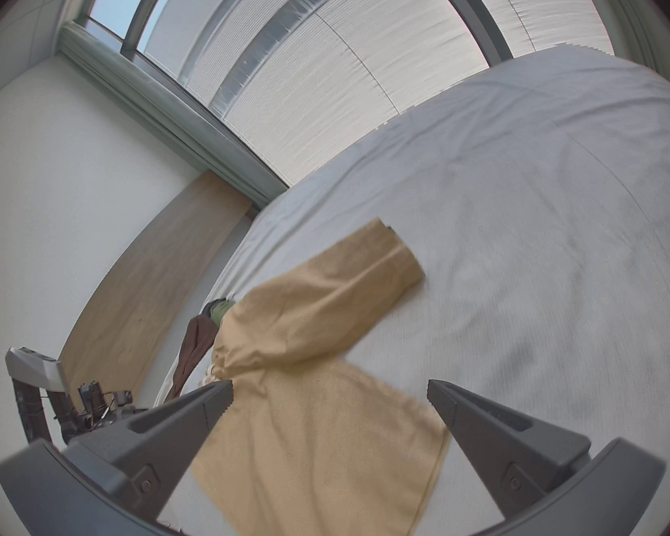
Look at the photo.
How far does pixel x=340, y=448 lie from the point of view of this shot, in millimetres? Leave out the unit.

155

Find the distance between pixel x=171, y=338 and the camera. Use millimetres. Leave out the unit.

791

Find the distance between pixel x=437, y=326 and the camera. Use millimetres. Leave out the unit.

180

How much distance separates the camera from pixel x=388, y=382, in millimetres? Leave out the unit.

177

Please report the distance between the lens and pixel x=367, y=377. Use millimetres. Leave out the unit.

193

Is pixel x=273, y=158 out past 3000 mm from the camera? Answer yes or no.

no

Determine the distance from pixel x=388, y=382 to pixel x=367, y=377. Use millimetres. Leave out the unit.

24

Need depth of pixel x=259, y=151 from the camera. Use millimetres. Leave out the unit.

1171

